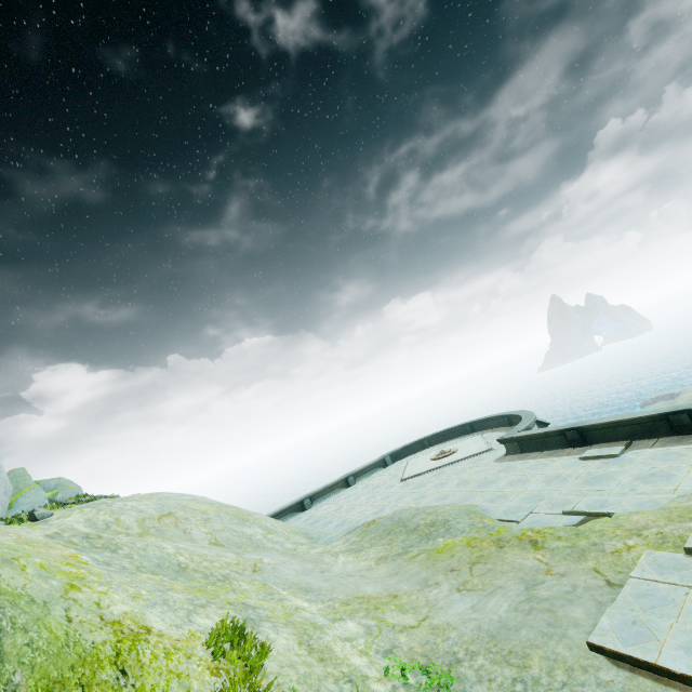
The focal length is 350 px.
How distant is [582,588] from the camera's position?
593 cm

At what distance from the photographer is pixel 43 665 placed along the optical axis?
3842mm

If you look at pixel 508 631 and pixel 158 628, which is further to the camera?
pixel 508 631

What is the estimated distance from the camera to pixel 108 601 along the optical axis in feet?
16.2

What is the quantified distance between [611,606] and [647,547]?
1703mm

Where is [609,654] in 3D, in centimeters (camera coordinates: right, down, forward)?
(345, 404, 453)

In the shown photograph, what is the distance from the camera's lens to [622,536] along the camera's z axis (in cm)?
686

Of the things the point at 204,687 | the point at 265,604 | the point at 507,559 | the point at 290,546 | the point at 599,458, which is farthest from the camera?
the point at 290,546

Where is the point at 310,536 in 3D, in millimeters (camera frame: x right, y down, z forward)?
(-1700, 9230, 16734)

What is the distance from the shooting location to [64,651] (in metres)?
4.03

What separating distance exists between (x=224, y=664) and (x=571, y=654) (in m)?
4.84

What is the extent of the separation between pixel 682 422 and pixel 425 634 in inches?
459

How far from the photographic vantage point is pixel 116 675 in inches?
162

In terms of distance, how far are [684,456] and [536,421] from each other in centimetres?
999

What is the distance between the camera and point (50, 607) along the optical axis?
4.38 meters

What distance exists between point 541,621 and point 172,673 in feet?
18.0

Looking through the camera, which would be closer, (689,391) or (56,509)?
(56,509)

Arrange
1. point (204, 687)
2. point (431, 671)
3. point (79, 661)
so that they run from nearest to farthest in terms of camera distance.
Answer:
1. point (79, 661)
2. point (204, 687)
3. point (431, 671)

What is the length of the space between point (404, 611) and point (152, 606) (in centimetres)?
464

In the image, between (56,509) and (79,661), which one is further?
(56,509)

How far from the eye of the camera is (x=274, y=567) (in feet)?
30.1

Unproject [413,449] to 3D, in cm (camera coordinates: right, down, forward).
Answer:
(561, 857, 2870)

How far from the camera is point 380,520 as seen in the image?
46.7ft
